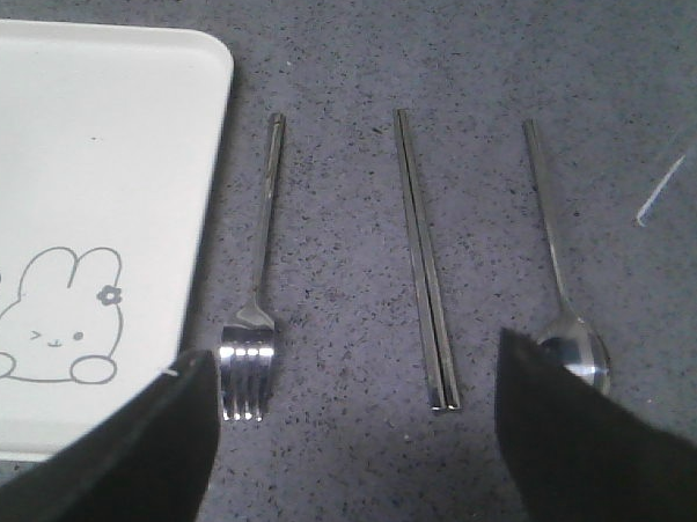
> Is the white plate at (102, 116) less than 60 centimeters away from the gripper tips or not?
yes
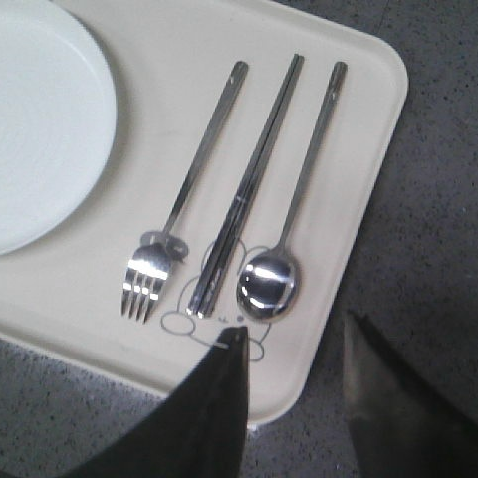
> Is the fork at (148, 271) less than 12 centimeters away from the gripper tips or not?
no
